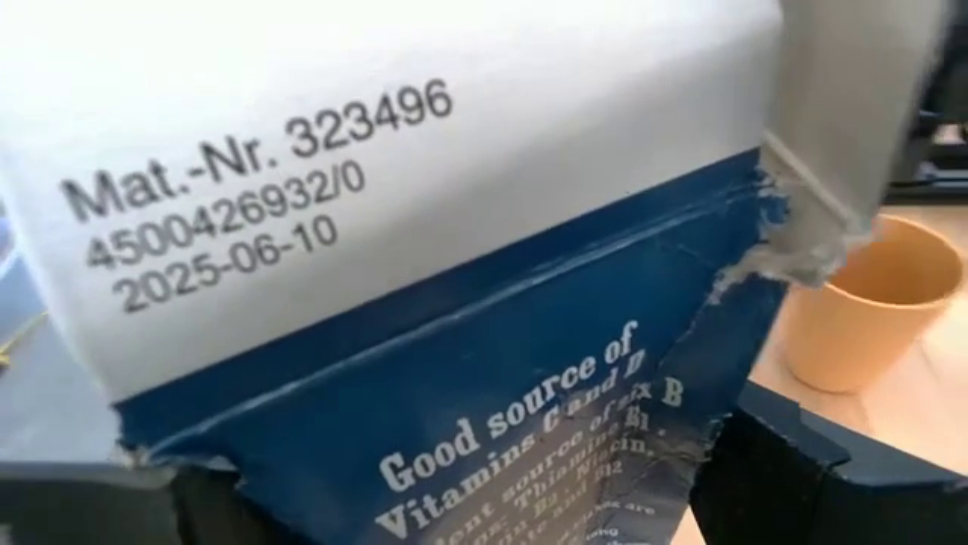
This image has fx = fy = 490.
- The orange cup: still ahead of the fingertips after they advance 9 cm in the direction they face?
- yes
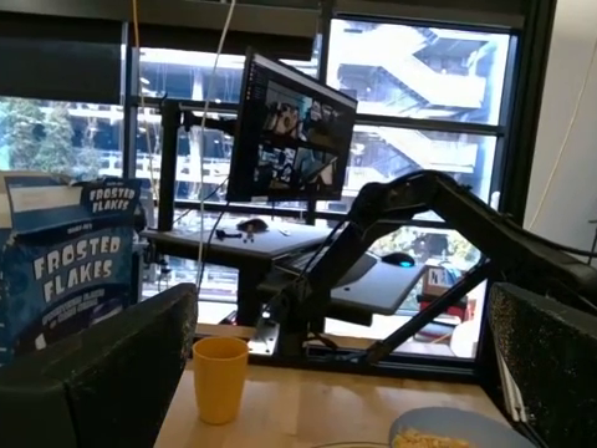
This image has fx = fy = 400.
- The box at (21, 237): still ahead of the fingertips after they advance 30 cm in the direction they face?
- no
